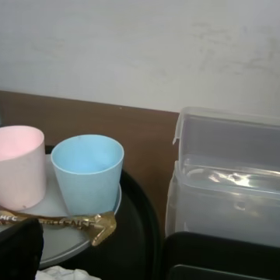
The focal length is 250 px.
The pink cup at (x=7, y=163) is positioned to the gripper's left.
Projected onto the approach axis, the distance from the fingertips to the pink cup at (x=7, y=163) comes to 14.8 cm.
